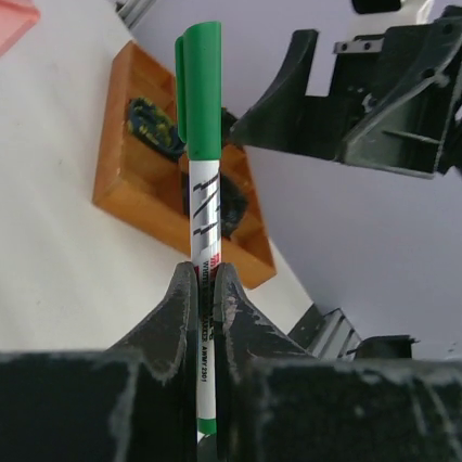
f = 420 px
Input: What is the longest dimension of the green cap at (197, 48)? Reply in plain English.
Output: 4.0 cm.
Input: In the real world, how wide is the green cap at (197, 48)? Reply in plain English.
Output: 1.4 cm
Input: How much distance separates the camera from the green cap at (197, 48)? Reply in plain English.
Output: Roughly 12.6 cm.
